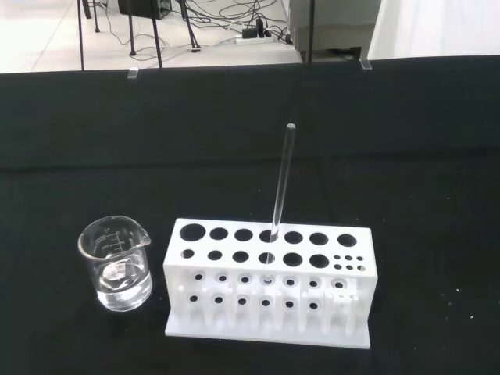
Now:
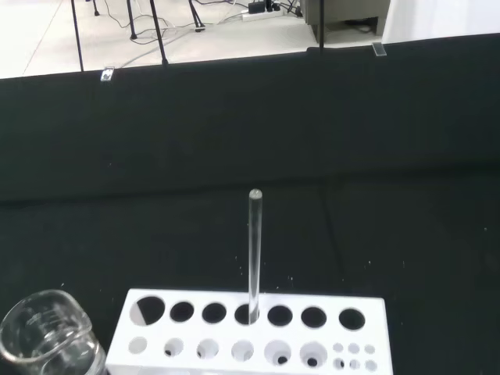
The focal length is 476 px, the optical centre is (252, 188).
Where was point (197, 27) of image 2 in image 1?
[193, 48]
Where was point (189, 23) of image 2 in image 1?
[186, 44]
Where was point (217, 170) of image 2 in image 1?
[232, 150]
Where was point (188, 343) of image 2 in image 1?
[225, 253]
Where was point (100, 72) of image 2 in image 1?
[126, 70]
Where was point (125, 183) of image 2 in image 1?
[155, 156]
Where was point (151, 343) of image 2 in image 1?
[197, 252]
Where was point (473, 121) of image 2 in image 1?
[441, 121]
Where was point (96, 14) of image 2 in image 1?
[97, 31]
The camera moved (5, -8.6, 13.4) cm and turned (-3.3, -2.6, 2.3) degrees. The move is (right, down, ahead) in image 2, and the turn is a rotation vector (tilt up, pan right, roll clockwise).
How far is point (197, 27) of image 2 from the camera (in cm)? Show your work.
Same point in image 1: (193, 48)
Lens distortion: small
With the camera's turn undone = (193, 48) rotated by (3.3, 2.6, -2.3) degrees = (208, 21)
Parallax in x = 208 - 197 = 11 px
Pixels from centre = 208 - 252 = -44 px
Depth = (focal length × move right - pixels from centre × move ahead) / parallax = (476 × 5 - (-44) × 13.4) / 11 = (2380 - (-589.6)) / 11 = 2969.6 / 11 = 270.0 cm
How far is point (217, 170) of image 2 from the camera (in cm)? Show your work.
Same point in image 1: (232, 150)
Lens distortion: small
With the camera's turn undone = (232, 150) rotated by (3.3, 2.6, -2.3) degrees = (251, 123)
Parallax in y = 123 - 170 = -47 px
Pixels from centre = 123 - 188 = -65 px
Depth = (focal length × move down - pixels from centre × move ahead) / parallax = (476 × (-8.6) - (-65) × 13.4) / (-47) = (-4093.6 - (-871)) / (-47) = -3222.6 / (-47) = 68.6 cm
